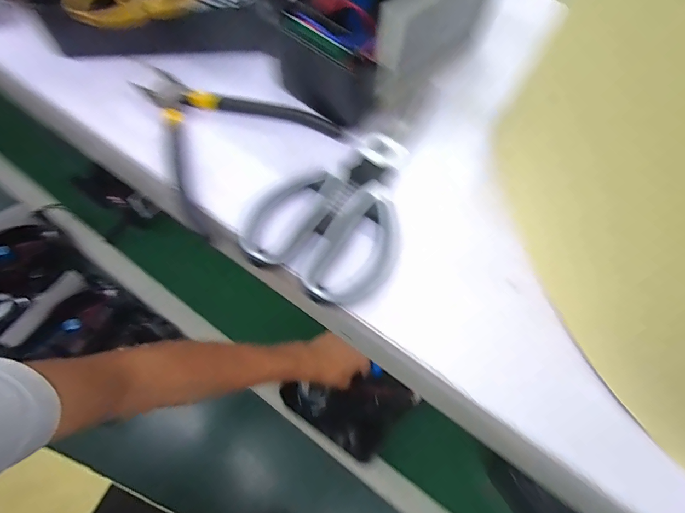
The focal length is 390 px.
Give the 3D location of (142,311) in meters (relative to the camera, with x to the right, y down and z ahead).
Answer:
(-0.358, 0.098, 0.696)

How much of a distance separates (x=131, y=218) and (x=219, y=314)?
0.27 metres

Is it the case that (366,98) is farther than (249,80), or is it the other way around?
(249,80)

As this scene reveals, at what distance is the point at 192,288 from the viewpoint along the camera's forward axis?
0.85m

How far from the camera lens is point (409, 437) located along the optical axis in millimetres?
593

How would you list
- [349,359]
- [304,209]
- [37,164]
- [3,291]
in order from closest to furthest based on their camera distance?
[304,209]
[349,359]
[3,291]
[37,164]

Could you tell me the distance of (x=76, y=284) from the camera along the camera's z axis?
0.67 m

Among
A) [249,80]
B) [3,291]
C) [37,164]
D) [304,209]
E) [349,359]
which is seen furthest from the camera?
[37,164]

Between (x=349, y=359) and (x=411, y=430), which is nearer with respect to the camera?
(x=349, y=359)

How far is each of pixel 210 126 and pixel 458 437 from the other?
1.826ft

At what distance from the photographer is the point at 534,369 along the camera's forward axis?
0.719 feet

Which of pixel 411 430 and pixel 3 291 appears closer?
pixel 411 430

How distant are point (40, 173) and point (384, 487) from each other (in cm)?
104.8

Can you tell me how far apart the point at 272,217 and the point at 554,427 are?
0.20 meters

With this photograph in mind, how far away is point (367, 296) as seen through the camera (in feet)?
0.71

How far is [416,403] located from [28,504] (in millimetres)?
561

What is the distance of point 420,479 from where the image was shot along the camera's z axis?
1.976ft

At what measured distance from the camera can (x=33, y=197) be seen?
0.99 meters

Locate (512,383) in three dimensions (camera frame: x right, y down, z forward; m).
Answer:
(0.097, 0.072, 0.219)

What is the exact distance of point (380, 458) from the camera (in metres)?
0.59

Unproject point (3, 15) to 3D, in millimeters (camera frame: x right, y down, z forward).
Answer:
(-267, -190, 308)

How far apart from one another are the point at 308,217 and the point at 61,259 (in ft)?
2.29

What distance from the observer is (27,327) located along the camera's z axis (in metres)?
0.63
